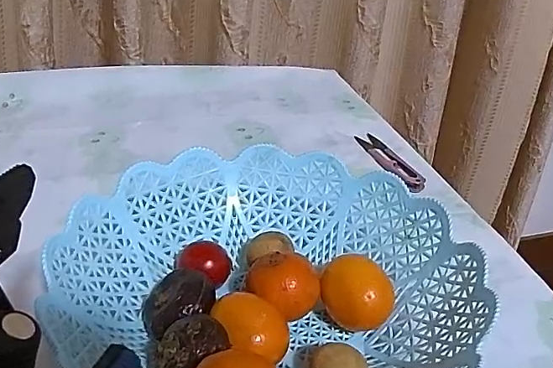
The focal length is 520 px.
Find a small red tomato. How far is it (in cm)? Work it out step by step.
Position in the image: (203, 256)
Endpoints: (184, 248), (230, 272)
Span in pixels = sqrt((230 - 184)^2 + (272 - 248)^2) = 52 px
Real span ≈ 2.9 cm
Distance = focal length * real span / span in pixels = 520 * 2.9 / 52 = 29.0 cm
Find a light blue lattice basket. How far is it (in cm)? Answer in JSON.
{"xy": [123, 241], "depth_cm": 26.5}
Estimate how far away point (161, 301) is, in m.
0.24
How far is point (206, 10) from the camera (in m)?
0.73
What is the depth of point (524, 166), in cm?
103.8
